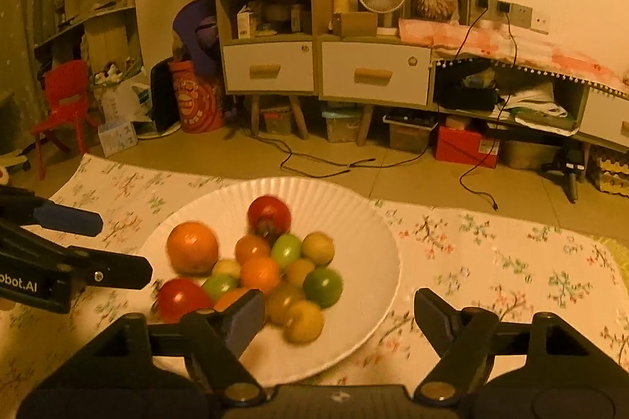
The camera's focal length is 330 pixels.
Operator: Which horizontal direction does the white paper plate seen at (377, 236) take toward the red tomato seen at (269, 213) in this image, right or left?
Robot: left
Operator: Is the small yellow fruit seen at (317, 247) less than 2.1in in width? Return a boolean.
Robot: true
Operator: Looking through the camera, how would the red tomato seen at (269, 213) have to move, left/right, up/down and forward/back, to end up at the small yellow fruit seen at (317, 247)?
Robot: 1.6in right, 1.1in down, 0.6in back
